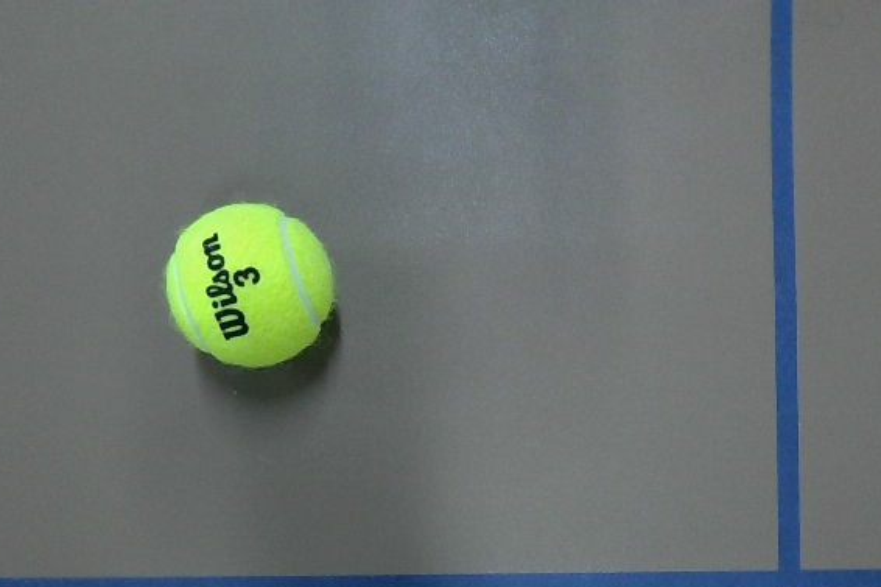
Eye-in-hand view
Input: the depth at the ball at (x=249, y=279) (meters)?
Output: 0.278 meters
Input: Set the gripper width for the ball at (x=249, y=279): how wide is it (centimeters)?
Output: 6.5 centimeters
